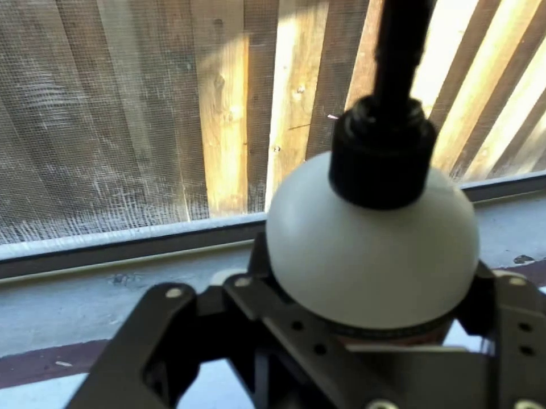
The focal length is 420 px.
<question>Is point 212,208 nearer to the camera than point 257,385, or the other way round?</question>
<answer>It looks like point 257,385 is nearer.</answer>
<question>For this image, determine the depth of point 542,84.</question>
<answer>The camera is 31.0 cm from point 542,84.</answer>
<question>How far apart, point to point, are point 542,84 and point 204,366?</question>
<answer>Roughly 30.8 cm in a straight line.</answer>
